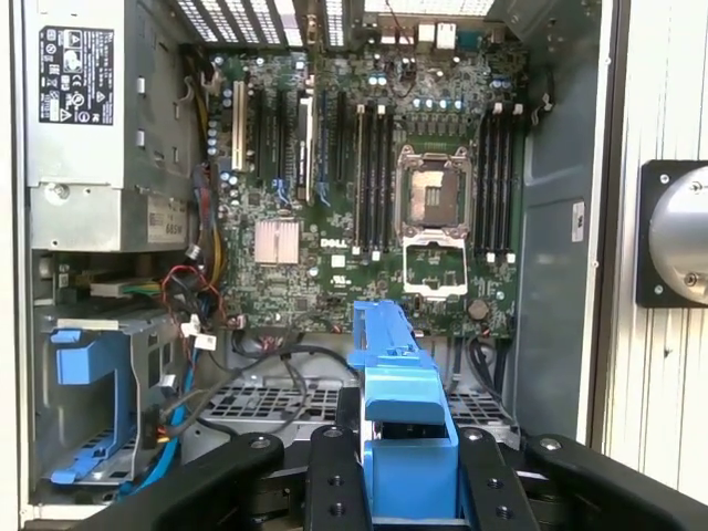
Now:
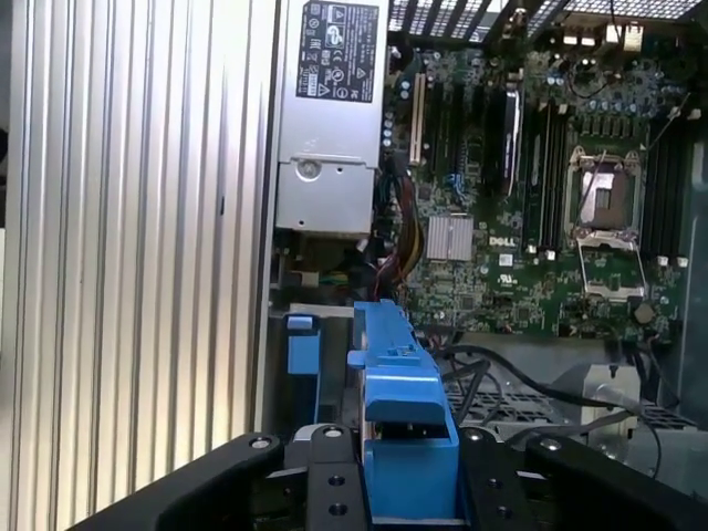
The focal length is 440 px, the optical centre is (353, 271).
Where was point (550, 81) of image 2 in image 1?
[372, 81]
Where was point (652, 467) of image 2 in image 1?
hidden
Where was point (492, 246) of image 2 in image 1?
[324, 247]
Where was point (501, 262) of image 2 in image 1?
[333, 263]
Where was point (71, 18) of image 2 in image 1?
out of view
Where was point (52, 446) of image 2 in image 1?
out of view
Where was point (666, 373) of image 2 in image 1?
[509, 366]
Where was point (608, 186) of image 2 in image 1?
[438, 184]
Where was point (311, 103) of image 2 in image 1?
[54, 128]
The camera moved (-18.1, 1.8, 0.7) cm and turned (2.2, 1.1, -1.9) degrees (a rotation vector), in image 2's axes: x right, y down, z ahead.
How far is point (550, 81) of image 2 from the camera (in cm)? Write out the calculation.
In image 1: (372, 81)
Lens distortion: small
With the camera's turn undone = (372, 81) rotated by (-2.2, -1.1, 1.9) degrees = (369, 101)
Disparity in x = 369 - 550 = -181 px
Pixels from centre = 369 - 353 = 16 px
Depth = (focal length * move right - pixels from centre * move ahead) / disparity = (440 * (-18.1) - 16 * 0.7) / (-181) = (-7964 - 11.2) / (-181) = -7975.2 / (-181) = 44.1 cm
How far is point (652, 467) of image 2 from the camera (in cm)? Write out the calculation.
In image 1: hidden, so can't triangulate
Depth by eye ~ 37.0 cm
